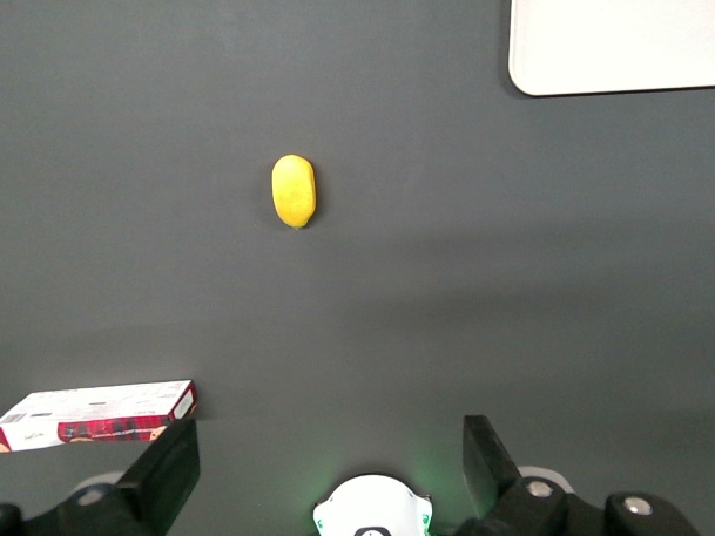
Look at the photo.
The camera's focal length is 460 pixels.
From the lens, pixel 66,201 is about 58.1 centimetres away.
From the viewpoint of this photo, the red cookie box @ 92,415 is 60.9 centimetres away.
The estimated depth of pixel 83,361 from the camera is 65.3 centimetres.
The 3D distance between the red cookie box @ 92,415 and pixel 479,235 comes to 56.8 centimetres.
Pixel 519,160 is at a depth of 55.6 centimetres.
